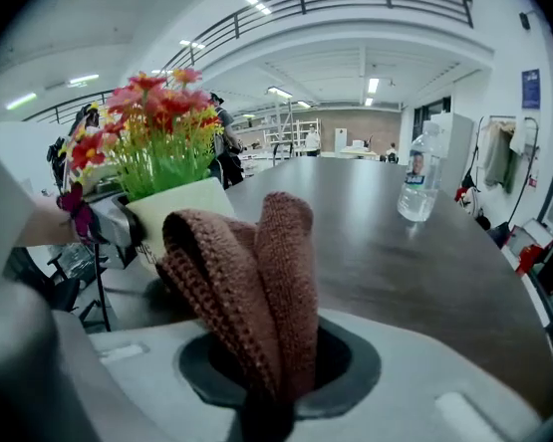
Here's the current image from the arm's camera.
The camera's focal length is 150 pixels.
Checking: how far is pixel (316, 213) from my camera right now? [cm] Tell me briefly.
Roughly 33.3 centimetres.
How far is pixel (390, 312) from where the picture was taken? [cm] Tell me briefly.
Roughly 12.2 centimetres.
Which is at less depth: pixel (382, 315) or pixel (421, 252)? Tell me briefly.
The nearer one is pixel (382, 315).
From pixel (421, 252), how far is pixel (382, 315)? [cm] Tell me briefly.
About 15.4 centimetres.
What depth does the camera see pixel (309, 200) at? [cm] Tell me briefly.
About 39.9 centimetres.
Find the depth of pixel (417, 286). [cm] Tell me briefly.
Its depth is about 13.8 centimetres.
